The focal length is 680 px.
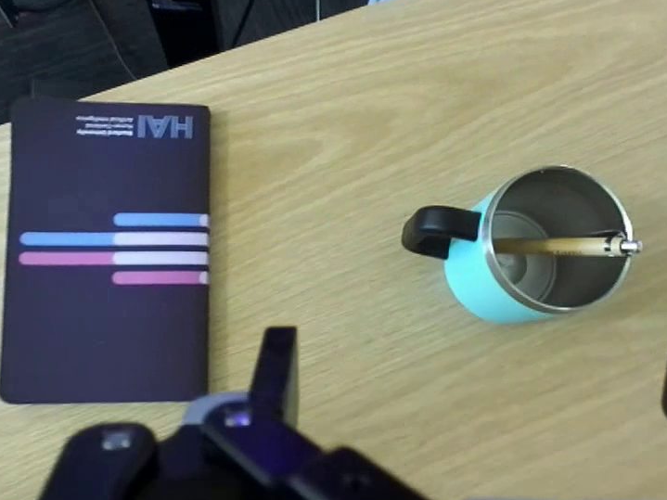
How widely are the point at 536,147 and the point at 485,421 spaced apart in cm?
21.4

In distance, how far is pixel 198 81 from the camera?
512 mm

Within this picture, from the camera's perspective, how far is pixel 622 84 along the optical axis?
1.779 ft

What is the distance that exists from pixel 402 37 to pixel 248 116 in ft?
0.445

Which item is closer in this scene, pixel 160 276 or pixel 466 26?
pixel 160 276

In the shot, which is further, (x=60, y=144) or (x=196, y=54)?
(x=196, y=54)

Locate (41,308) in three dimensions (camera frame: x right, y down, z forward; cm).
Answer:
(-19.5, 3.9, 46.3)

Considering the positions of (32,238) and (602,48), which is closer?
(32,238)

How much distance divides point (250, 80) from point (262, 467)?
0.447 metres

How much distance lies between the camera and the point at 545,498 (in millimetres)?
481

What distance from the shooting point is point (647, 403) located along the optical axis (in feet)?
1.640

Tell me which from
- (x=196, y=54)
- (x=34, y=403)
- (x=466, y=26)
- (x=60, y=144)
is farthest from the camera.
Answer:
(x=196, y=54)

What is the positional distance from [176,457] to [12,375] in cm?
39.2

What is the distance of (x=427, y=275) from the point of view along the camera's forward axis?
501mm

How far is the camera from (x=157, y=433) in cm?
46.5

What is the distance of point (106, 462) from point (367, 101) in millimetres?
447

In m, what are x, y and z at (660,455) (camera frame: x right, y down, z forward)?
(0.243, 0.153, 0.495)

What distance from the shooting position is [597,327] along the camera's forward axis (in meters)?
0.506

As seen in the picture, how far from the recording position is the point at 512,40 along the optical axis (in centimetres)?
53.9

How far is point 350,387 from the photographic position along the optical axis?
48.2 cm

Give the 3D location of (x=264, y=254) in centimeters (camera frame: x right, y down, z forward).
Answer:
(-4.9, 0.4, 49.4)

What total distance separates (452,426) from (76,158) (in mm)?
325

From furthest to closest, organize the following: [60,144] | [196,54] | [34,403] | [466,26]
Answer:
1. [196,54]
2. [466,26]
3. [60,144]
4. [34,403]
